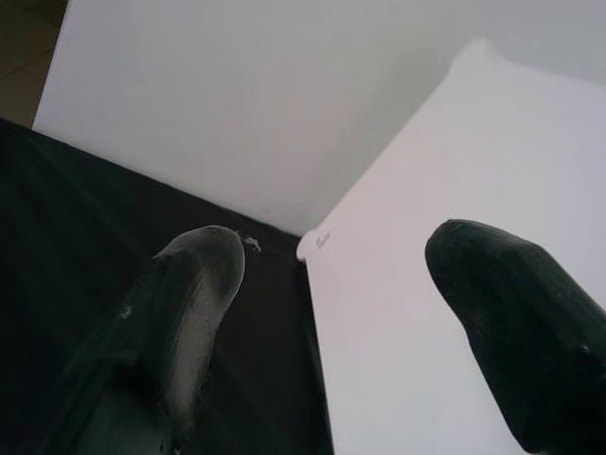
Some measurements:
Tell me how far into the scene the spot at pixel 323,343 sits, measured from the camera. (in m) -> ~0.469 meters.
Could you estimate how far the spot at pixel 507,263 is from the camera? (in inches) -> ~2.9 inches.
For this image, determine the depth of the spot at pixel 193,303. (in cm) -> ~6.9 centimeters.
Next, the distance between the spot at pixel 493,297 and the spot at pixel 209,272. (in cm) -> ~5.6 centimeters.
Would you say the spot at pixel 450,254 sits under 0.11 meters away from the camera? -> Yes.
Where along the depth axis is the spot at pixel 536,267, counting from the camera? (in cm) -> ~7.0 centimeters.
